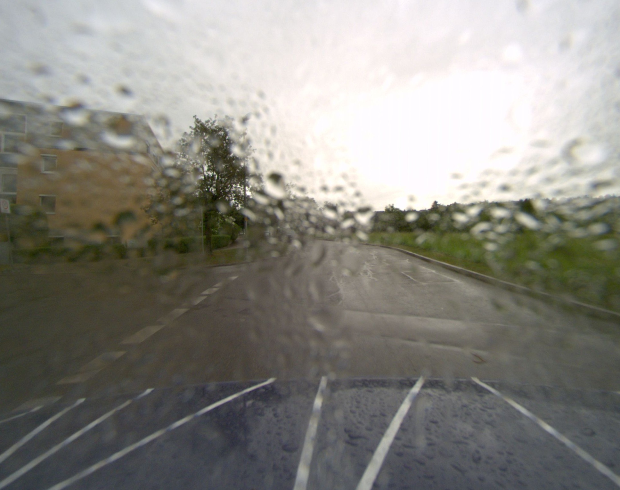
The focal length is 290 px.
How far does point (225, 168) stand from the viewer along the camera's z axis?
14752 millimetres

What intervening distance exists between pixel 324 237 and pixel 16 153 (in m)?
34.3

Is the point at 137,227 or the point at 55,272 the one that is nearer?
the point at 55,272

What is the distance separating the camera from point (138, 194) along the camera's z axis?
71.2 ft

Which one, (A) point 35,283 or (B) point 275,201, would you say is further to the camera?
(B) point 275,201

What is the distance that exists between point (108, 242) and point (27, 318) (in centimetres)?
1757

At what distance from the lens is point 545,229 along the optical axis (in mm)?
72248

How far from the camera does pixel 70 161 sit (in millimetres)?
20569

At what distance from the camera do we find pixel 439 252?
1431 cm

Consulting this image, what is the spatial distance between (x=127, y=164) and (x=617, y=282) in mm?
25753

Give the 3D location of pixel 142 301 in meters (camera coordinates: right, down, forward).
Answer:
(-4.03, 1.34, 7.42)

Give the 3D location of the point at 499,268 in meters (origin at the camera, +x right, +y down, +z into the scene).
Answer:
(5.79, 0.70, 8.58)

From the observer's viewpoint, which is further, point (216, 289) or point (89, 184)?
point (89, 184)

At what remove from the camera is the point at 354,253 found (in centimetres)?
1710

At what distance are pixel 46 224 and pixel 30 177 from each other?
5734 millimetres

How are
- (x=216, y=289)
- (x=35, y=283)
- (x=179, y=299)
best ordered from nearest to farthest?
(x=179, y=299), (x=216, y=289), (x=35, y=283)

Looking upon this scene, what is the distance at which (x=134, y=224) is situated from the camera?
2167 cm

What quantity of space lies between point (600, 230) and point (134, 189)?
303 ft

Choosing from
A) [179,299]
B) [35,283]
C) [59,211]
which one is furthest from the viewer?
[59,211]

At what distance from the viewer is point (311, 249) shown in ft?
78.0

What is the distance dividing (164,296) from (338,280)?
15.8ft

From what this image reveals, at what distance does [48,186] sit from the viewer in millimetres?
20237

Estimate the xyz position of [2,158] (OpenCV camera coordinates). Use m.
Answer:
(-21.91, -6.26, 21.92)
